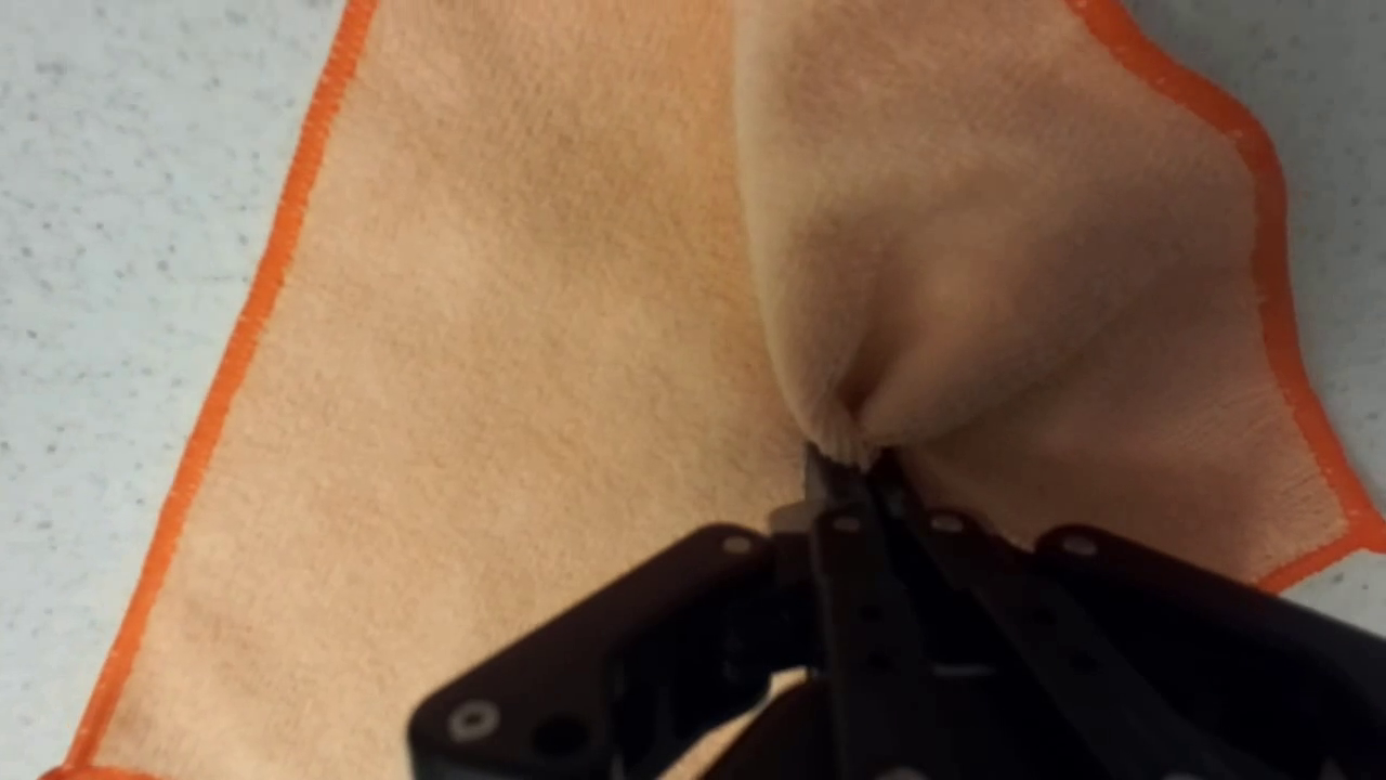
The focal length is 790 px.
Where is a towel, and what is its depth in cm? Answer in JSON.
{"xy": [685, 234], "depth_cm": 15.7}
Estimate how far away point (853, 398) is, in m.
0.160
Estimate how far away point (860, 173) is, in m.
0.146
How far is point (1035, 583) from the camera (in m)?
0.104
